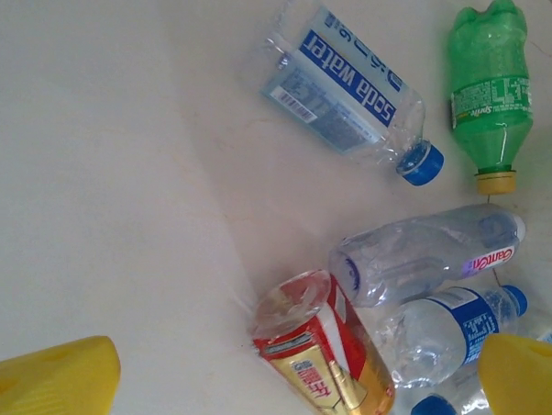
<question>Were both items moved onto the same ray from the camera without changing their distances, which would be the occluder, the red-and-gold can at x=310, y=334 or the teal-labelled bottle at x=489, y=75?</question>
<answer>the red-and-gold can</answer>
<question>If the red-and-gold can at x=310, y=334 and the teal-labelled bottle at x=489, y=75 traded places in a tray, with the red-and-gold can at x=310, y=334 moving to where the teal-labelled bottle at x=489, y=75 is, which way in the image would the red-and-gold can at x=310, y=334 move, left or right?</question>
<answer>right</answer>
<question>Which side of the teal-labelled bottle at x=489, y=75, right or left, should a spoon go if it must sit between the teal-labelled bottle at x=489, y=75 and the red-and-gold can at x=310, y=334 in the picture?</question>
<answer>left</answer>
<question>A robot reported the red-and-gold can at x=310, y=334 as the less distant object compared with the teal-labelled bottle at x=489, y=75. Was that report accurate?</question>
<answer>yes</answer>
